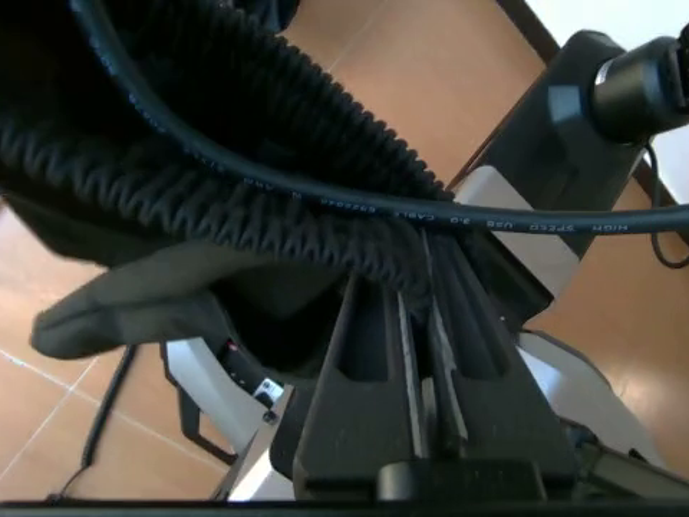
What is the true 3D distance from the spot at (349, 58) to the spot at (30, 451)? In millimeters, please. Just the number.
1277
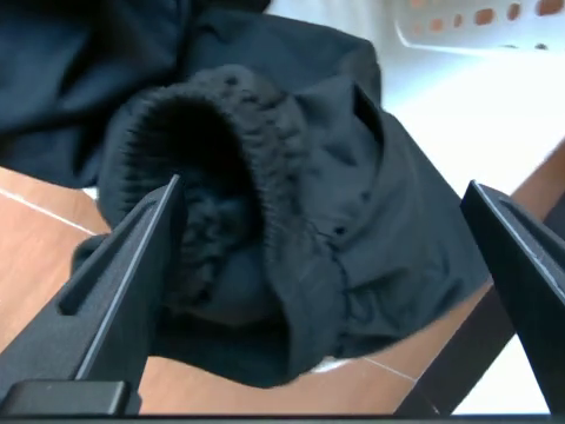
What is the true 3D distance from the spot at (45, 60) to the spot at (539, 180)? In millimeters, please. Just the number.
757
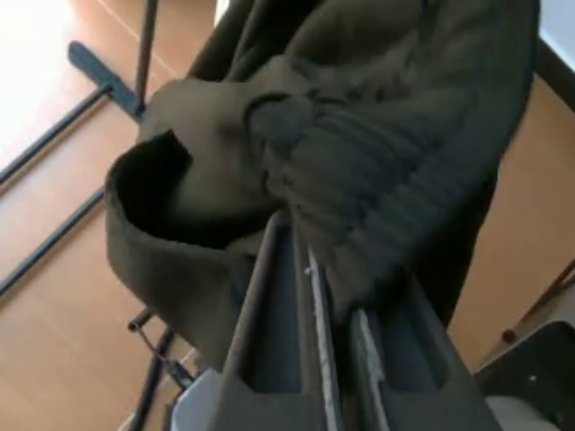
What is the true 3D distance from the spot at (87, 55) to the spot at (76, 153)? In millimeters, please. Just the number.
240
